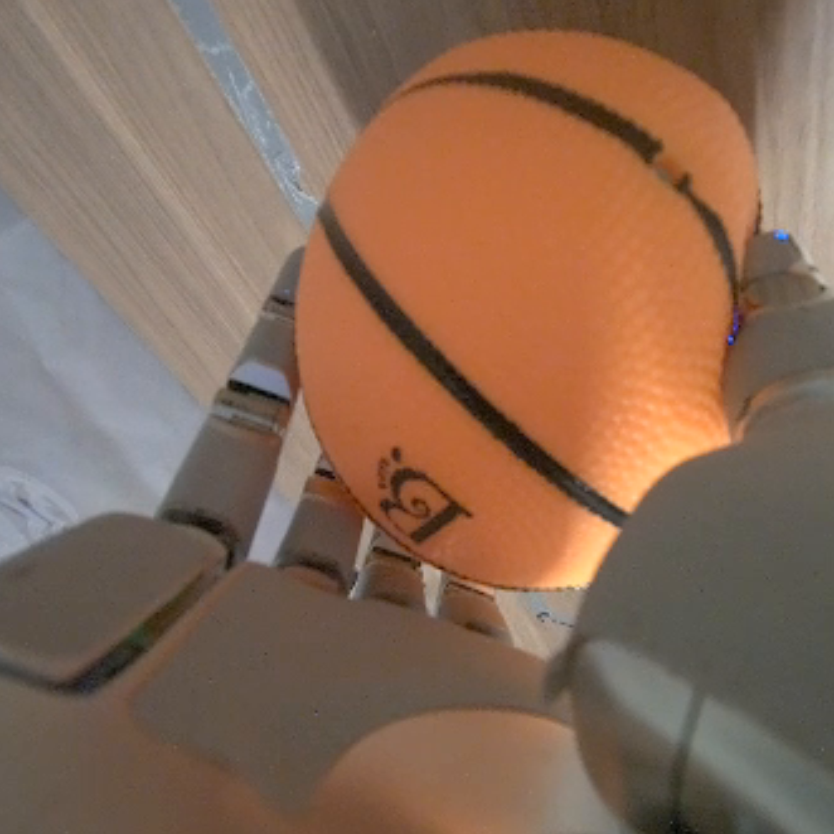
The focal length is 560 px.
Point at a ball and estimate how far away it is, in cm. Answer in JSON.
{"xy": [515, 298], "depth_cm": 9.1}
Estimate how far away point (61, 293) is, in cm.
40.4
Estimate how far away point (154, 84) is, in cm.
23.7
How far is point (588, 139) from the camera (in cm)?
8.9
